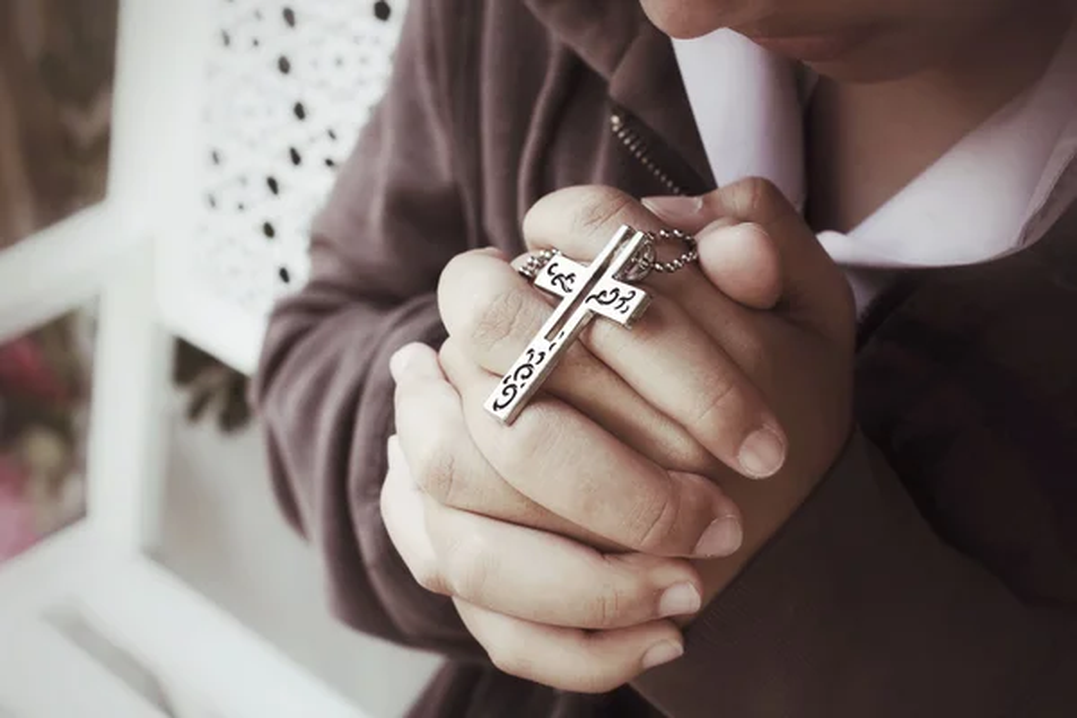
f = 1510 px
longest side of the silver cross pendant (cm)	4.6
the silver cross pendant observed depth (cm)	29.5
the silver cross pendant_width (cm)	2.1
